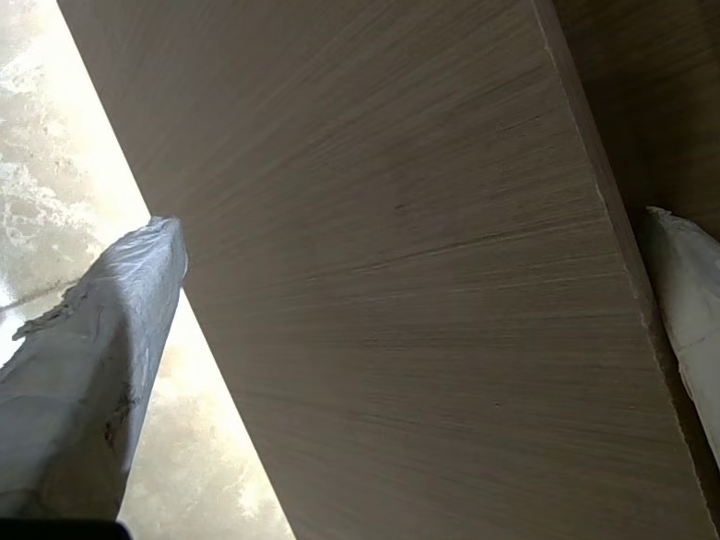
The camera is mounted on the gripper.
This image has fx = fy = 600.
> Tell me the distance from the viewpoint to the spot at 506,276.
12.9 centimeters
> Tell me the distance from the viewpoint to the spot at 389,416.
19.3 centimeters
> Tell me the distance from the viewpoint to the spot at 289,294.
21.5 centimeters
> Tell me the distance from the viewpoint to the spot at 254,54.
17.6 centimeters
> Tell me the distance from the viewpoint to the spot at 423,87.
12.9 centimeters
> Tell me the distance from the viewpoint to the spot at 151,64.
23.6 centimeters
